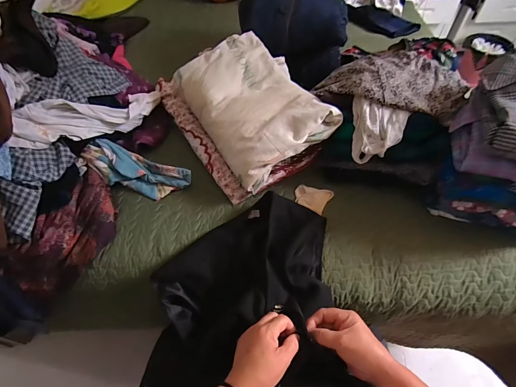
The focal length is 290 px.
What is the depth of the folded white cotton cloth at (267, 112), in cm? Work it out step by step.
Edges: (213, 48), (296, 154)
Real span ≈ 32.5 cm
Span in pixels = √((296 − 213)² + (154 − 48)²) = 135 px
Depth = focal length × real span / span in pixels = 290 × 32.5 / 135 = 69.8 cm
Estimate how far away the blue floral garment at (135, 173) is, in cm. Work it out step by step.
Edges: (85, 147), (189, 185)
Real span ≈ 25.5 cm
Span in pixels = √((189 − 85)² + (185 − 147)²) = 111 px
Depth = focal length × real span / span in pixels = 290 × 25.5 / 111 = 66.6 cm
